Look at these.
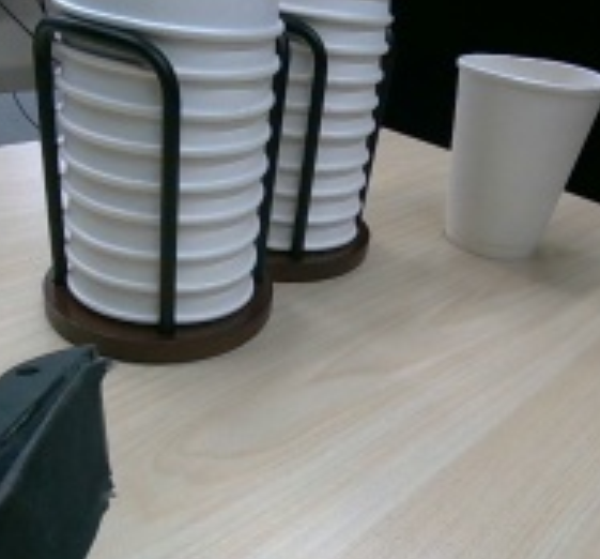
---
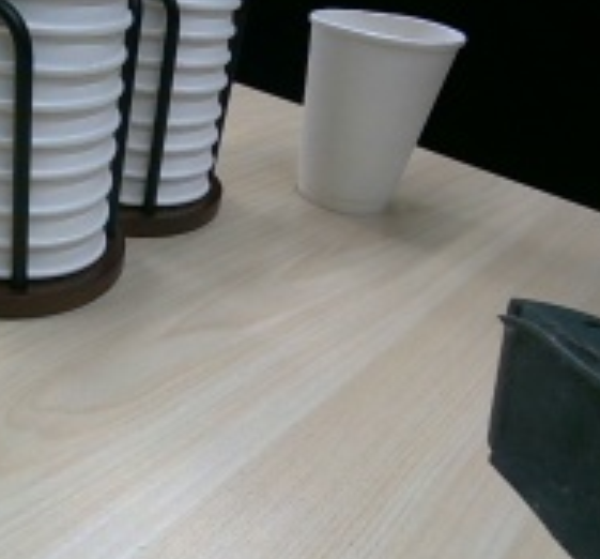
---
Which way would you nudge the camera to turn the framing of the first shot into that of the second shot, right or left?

Right

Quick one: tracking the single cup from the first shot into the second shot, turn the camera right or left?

Left

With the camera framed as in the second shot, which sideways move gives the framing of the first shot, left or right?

Left

